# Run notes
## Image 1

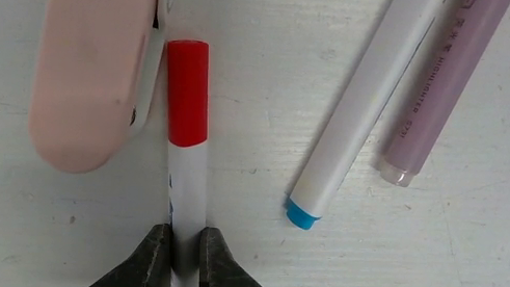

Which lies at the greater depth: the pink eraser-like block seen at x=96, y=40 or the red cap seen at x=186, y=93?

The red cap

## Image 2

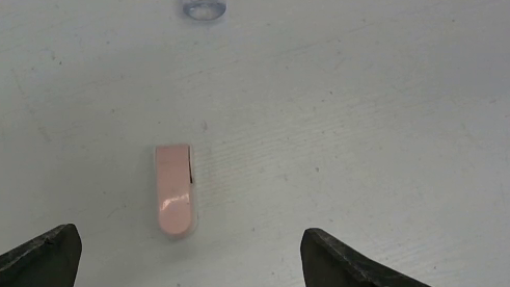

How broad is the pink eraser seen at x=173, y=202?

2.4cm

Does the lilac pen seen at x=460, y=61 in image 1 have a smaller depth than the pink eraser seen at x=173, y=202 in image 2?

Yes

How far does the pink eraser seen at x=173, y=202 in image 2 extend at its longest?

6.2cm

